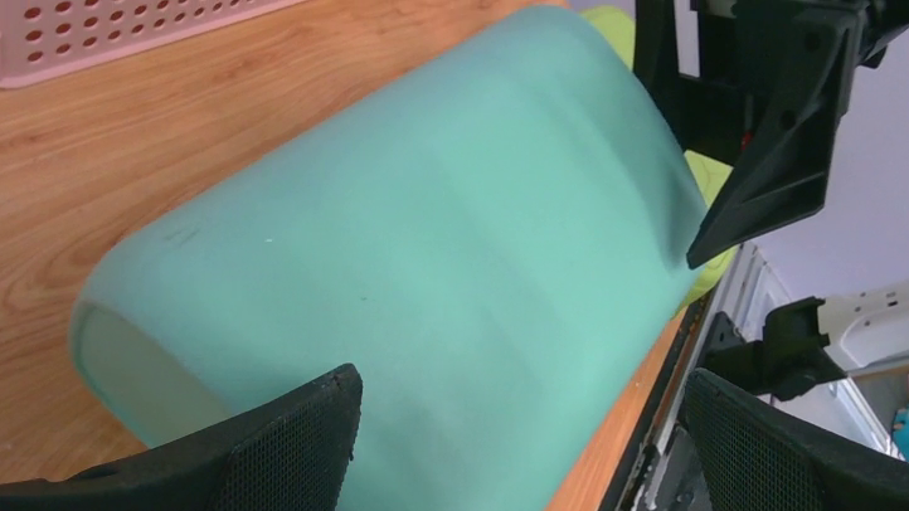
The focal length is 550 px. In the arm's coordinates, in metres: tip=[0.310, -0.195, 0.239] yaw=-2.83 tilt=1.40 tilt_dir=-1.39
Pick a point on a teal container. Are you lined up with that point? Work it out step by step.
Teal container: pixel (445, 247)
Where the gripper would land if lowered vertically: (447, 405)
Error right in the picture ≈ -0.010 m
Error up in the picture ≈ 0.055 m
Picture right, in the arm's axes = (cos(yaw), sin(yaw)) = (cos(-2.83), sin(-2.83)) = (-0.952, -0.307)
Picture up, in the arm's axes = (-sin(yaw), cos(yaw)) = (0.307, -0.952)
Move = error right × picture right + error up × picture up = -0.010 × (-0.952, -0.307) + 0.055 × (0.307, -0.952) = (0.026, -0.049) m
Goal = tip + move = (0.310, -0.195) + (0.026, -0.049) = (0.336, -0.244) m
Length of the move = √(0.026² + (-0.049)²) = 0.055 m
Lined up (within 0.02 m)? 0.055 ≥ 0.02, so no
